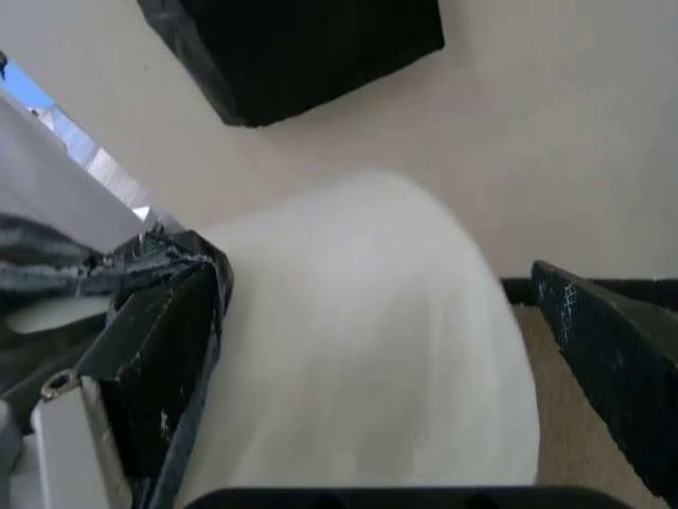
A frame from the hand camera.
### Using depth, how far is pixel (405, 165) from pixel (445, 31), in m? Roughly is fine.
0.15 m

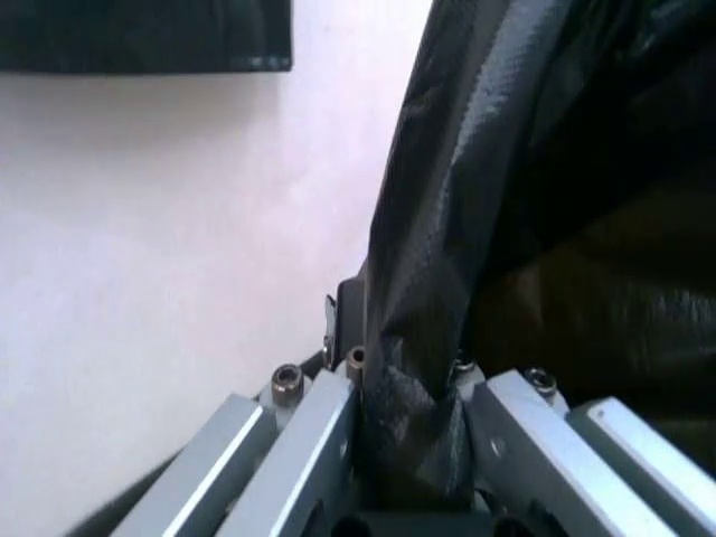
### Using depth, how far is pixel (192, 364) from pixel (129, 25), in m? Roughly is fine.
0.29 m

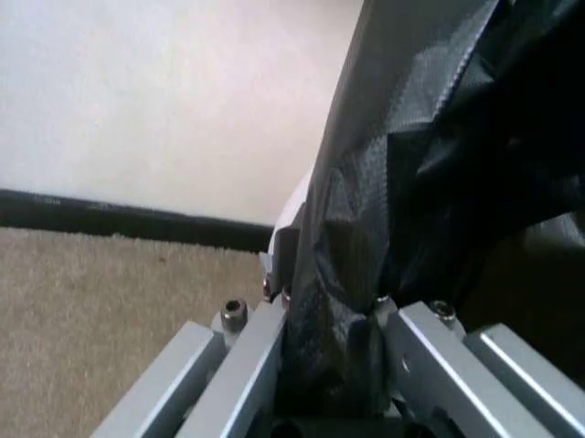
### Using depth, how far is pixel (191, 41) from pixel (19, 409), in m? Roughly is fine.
0.37 m

